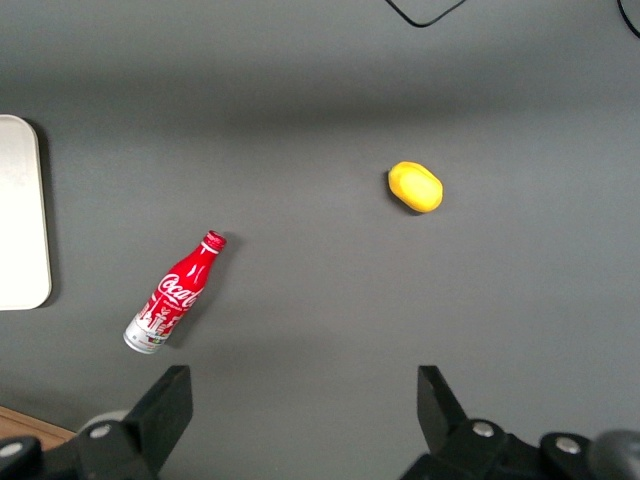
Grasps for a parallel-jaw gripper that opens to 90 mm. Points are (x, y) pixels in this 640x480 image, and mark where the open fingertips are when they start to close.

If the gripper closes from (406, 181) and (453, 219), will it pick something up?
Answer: No

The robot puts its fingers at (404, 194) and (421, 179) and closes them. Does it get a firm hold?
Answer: No

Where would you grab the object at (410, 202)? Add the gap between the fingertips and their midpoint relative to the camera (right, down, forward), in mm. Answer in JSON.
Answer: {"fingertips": [[395, 206], [429, 167]], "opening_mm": 74, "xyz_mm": [127, -77, 555]}

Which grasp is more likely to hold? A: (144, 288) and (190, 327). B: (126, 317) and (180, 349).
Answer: A

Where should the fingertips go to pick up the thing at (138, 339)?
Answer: [[160, 274], [202, 304]]

